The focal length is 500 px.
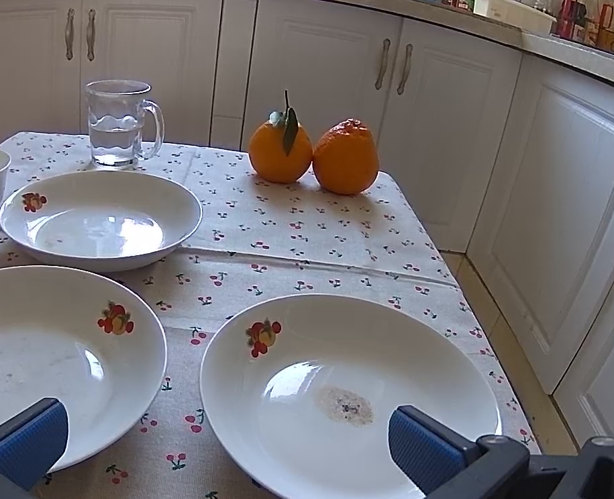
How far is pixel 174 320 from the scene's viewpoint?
348mm

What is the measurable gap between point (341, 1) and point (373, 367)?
1.089 meters

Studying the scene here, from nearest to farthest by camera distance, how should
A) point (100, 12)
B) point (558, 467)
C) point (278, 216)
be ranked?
point (558, 467), point (278, 216), point (100, 12)

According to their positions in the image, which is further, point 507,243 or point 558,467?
point 507,243

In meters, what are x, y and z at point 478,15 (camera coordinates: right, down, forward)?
(0.481, -0.635, 1.199)

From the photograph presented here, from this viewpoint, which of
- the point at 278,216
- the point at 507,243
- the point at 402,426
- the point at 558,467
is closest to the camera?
the point at 558,467

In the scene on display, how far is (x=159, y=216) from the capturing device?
0.462m

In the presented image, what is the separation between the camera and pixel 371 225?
56.3 cm

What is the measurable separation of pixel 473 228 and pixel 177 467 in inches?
57.66

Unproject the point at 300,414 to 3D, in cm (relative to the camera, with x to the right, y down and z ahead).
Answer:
(-0.2, 9.8, 29.0)

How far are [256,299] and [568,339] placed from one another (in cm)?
90.5

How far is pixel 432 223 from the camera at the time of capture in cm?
153.9

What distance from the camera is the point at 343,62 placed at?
1273mm

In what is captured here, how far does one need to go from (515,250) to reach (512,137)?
1.073 ft

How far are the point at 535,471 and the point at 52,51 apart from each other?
1425mm

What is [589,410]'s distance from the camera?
0.903 metres

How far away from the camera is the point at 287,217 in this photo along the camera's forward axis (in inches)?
21.03

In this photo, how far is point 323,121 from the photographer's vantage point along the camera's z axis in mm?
1350

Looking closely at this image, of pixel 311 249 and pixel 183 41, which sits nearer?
pixel 311 249

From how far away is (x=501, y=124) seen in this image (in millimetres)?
1387

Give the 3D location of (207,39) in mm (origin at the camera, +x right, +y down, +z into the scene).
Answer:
(-244, -553, 1207)

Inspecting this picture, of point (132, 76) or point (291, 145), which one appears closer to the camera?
point (291, 145)

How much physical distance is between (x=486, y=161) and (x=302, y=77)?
603 mm
